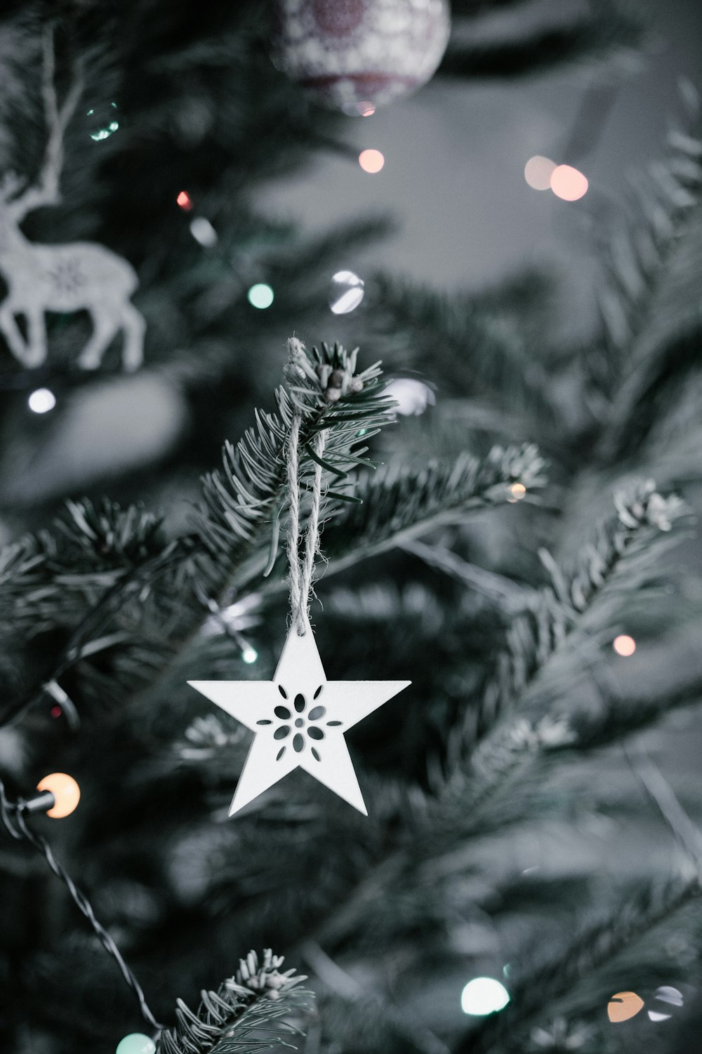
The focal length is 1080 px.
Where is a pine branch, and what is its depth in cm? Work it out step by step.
Pixel: (573, 602)
Opposite edges: (450, 751), (661, 497)
Size in pixels = √((661 − 450)² + (751 − 497)²) = 330 px
Actual size ≈ 10.6 cm
Distance from the camera = focal length × actual size / size in pixels = 1080 × 10.6 / 330 = 34.7 cm
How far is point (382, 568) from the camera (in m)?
0.502
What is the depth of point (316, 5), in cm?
37.5
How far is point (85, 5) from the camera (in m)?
0.368
